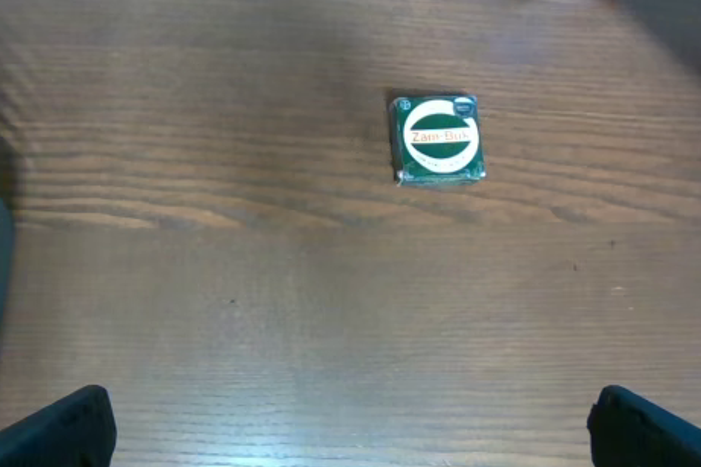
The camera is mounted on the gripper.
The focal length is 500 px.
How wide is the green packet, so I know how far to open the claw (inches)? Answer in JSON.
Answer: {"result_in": 2.6}
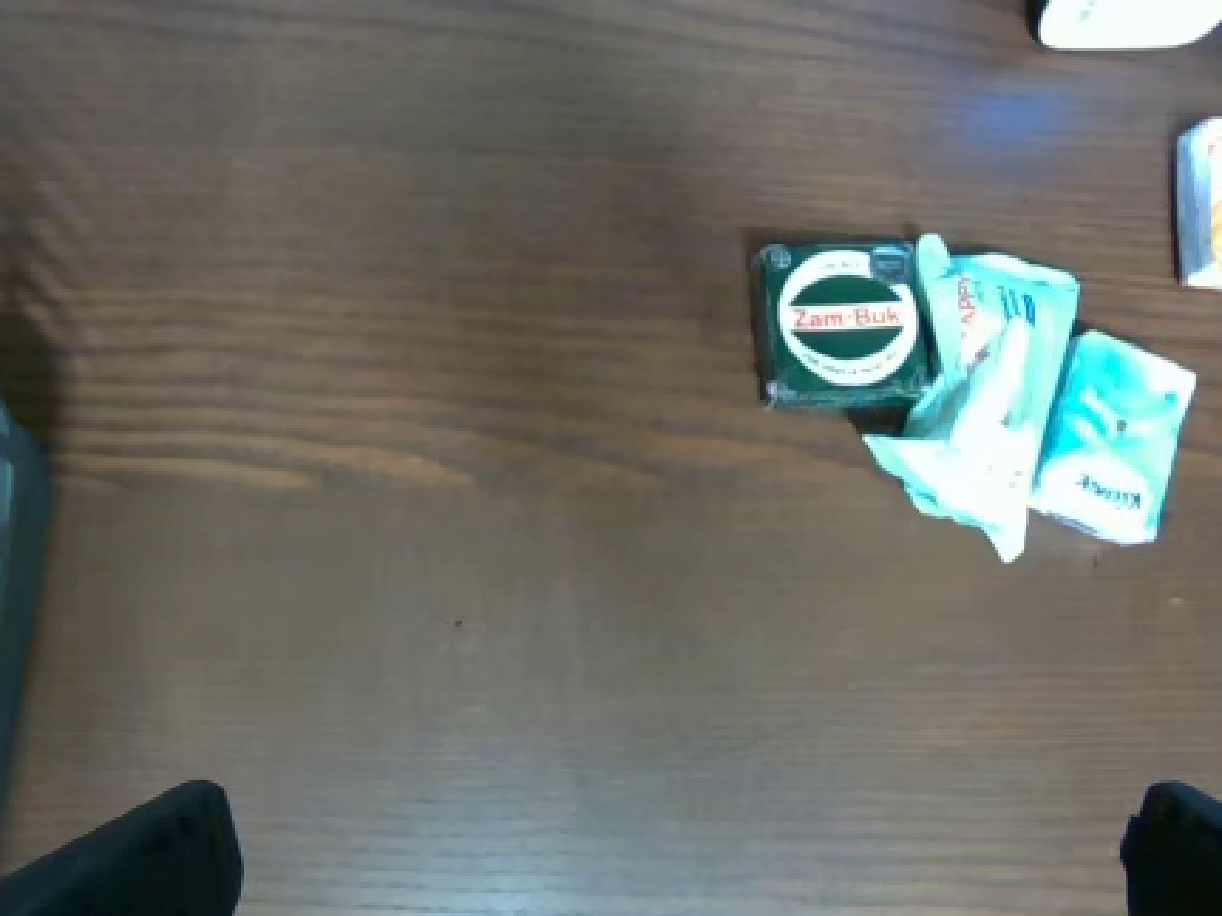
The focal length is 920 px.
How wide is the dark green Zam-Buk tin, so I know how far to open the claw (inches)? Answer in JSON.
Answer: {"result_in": 2.5}
